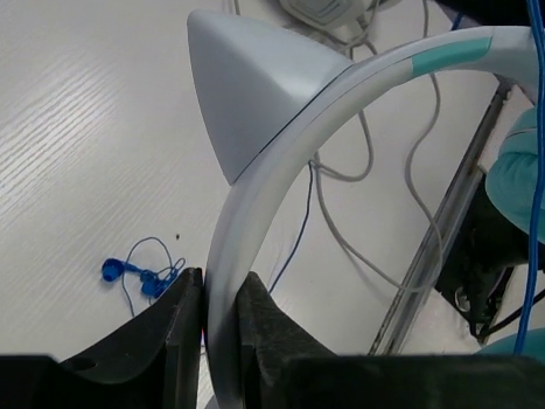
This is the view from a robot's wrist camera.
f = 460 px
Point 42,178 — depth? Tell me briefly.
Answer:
The camera is separated from point 42,178 by 34.1 cm.
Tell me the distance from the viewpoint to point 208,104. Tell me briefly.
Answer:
The camera sees point 208,104 at a depth of 13.8 cm.
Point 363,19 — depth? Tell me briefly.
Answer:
In camera coordinates, point 363,19 has a depth of 50.9 cm.
